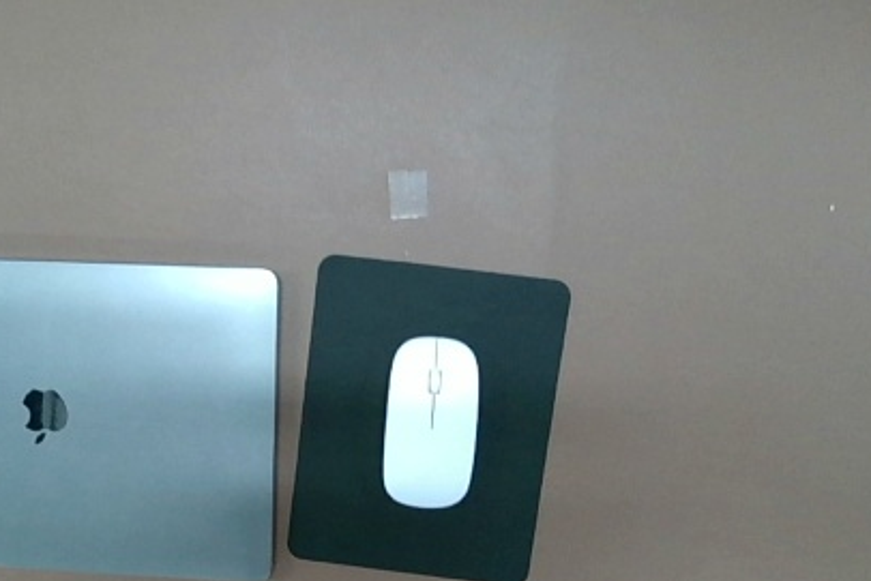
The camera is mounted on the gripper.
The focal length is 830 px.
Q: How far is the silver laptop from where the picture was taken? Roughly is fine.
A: Roughly 552 mm from the viewpoint.
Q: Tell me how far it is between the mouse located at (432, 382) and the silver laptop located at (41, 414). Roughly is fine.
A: 259 mm
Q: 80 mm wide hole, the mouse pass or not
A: yes
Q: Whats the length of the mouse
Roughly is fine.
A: Looks like 115 mm.
